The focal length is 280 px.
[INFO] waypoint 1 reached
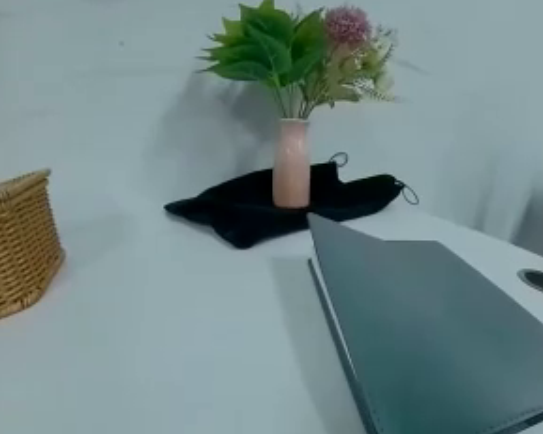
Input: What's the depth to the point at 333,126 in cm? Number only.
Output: 61.9
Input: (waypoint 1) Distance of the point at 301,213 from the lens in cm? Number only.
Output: 40.1
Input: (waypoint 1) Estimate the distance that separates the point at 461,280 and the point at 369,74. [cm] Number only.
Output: 38.0
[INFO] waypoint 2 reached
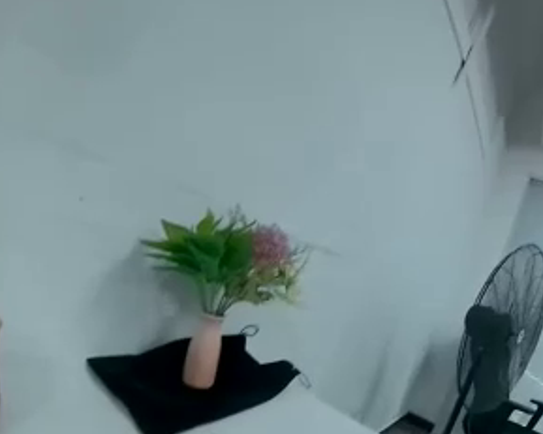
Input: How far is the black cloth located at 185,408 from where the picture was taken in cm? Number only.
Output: 37.5
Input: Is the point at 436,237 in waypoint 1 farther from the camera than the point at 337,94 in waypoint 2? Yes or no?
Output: No
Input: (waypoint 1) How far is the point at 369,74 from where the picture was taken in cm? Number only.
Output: 44.9
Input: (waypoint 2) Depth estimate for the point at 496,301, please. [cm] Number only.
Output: 88.1
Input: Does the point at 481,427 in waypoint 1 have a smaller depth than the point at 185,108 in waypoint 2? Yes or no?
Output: Yes
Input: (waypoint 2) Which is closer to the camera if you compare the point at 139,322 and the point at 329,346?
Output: point at 139,322
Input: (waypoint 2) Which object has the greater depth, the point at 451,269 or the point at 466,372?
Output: point at 451,269
